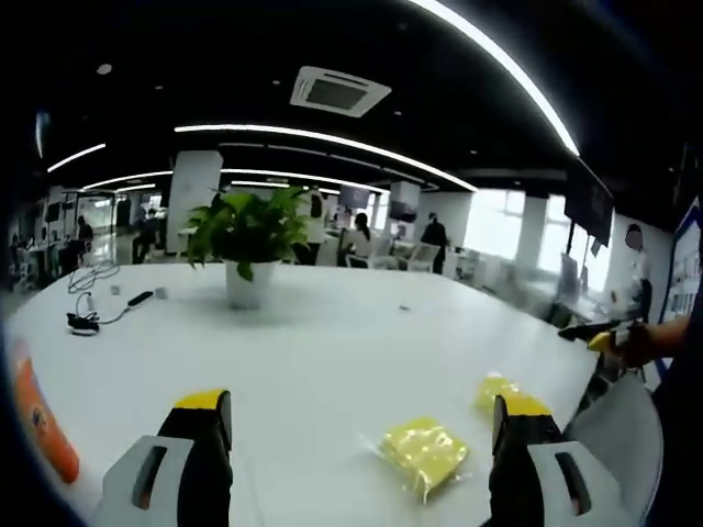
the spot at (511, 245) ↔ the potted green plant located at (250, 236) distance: 5.38 metres.
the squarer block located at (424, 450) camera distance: 0.20 metres.
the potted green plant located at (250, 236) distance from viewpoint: 0.49 metres.
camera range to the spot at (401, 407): 0.31 metres.
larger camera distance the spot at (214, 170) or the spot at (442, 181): The spot at (442, 181).
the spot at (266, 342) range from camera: 0.43 metres.
